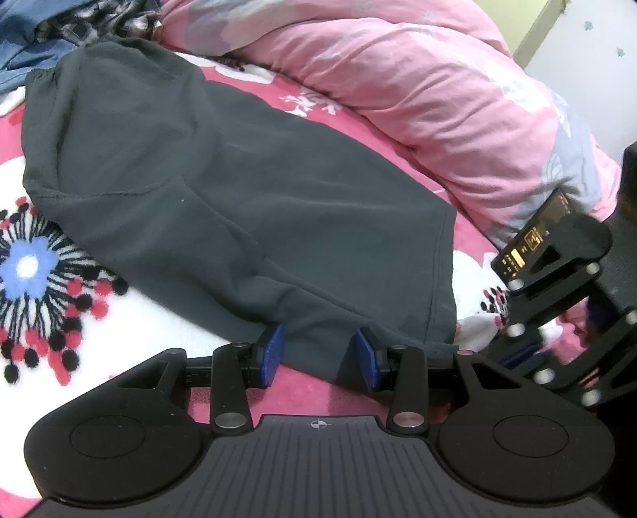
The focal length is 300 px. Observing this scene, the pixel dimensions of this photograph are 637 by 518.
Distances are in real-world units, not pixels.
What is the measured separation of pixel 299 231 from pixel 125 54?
292 millimetres

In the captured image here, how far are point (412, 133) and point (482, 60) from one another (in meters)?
0.161

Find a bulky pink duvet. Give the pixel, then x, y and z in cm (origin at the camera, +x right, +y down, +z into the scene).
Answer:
[419, 91], at (12.6, -20.9, 32.1)

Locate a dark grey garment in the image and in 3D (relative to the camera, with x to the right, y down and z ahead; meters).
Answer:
(238,191), at (-0.057, -0.048, 0.206)

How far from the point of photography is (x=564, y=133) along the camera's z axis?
292 mm

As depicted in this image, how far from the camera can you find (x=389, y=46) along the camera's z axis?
31.1 centimetres

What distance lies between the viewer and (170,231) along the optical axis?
146 mm

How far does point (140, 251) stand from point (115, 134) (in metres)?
0.127

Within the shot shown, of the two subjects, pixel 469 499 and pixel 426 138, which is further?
pixel 426 138

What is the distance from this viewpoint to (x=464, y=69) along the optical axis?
0.293m

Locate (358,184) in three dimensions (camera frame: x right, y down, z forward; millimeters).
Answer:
(38, -72, 284)

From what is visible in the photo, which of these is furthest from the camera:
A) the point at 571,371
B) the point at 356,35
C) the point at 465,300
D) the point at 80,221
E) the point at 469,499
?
the point at 356,35

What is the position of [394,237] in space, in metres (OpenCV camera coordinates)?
(0.066, -0.018, 0.257)

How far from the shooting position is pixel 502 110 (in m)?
0.294

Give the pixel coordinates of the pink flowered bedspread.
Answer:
(38, 272)

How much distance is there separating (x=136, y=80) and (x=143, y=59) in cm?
4.8

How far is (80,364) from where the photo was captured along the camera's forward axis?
10.1 cm

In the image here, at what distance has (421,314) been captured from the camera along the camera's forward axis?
21.3 centimetres

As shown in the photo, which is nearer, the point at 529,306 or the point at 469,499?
the point at 469,499

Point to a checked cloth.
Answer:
(110,19)

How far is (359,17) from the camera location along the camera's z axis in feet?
1.085
